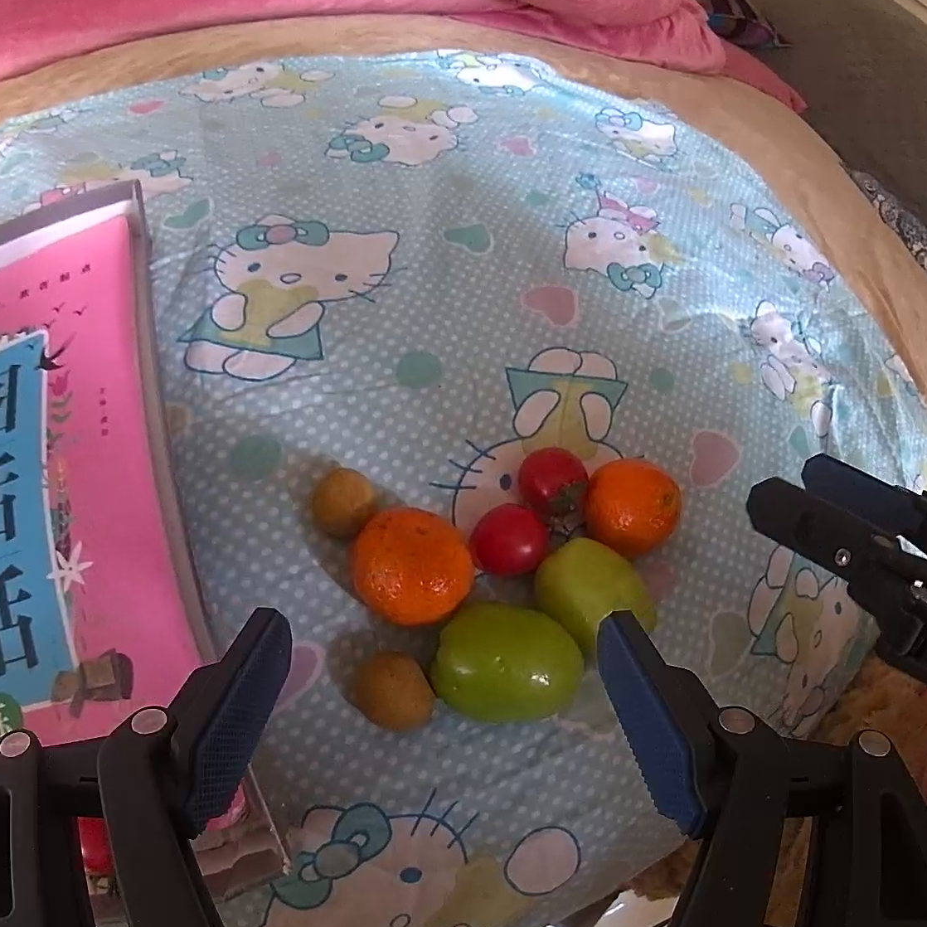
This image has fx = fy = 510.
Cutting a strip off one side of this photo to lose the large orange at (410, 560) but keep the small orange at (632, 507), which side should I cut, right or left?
left
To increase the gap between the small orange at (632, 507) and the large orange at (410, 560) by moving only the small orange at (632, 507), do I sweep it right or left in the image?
right
